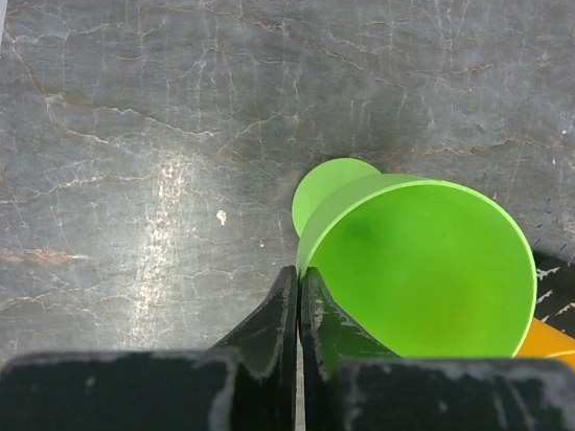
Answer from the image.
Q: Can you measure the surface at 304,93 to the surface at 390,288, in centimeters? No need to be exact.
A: 15 centimeters
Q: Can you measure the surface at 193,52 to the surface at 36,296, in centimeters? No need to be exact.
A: 19 centimeters
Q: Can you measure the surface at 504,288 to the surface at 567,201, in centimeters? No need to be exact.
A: 24 centimeters
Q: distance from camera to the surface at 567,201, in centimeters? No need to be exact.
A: 33 centimeters
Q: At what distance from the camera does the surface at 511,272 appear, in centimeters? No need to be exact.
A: 14 centimeters
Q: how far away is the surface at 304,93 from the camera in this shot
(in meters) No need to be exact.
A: 0.28 meters
